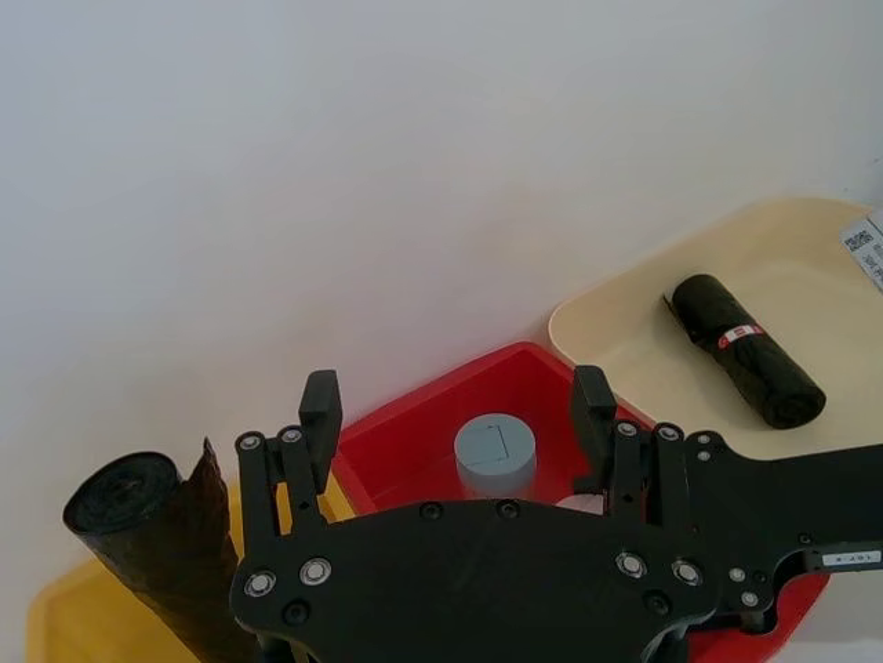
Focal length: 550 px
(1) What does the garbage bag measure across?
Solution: about 4.3 cm
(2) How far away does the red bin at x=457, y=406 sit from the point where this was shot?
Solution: about 41.8 cm
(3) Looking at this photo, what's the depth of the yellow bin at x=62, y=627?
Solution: about 30.9 cm
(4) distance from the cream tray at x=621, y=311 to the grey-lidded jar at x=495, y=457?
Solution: about 22.7 cm
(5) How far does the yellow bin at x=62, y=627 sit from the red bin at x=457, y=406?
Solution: about 27.8 cm
